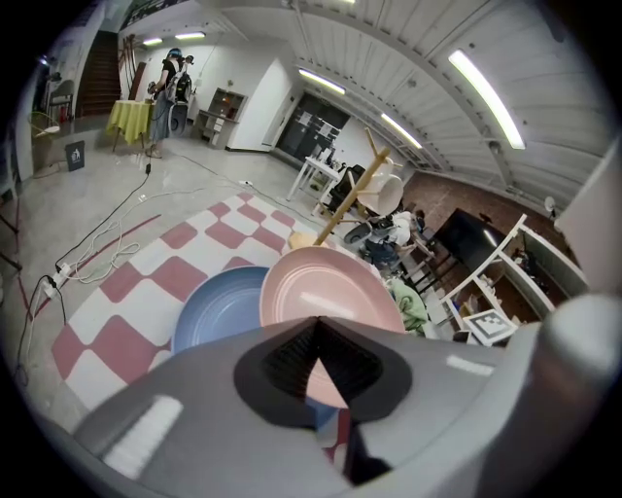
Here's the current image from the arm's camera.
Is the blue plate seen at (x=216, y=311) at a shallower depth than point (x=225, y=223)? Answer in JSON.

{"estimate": true}

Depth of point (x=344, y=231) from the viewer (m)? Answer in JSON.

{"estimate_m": 2.798}

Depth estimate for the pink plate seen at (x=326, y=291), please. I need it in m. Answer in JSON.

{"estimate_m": 0.267}

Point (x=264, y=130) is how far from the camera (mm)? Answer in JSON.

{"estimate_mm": 3403}

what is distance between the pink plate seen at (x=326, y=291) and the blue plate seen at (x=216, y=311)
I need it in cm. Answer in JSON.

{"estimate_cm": 18.6}

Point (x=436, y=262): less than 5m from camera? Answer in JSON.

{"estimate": true}

